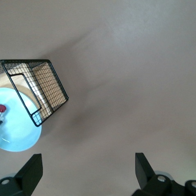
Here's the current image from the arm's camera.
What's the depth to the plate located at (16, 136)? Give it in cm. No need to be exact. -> 46 cm
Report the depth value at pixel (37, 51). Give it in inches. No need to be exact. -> 22 in
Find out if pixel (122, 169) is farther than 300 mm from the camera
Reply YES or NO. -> YES
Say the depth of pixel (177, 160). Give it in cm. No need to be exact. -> 60 cm
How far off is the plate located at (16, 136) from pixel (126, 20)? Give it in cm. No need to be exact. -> 49 cm
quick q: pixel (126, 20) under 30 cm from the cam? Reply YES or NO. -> NO
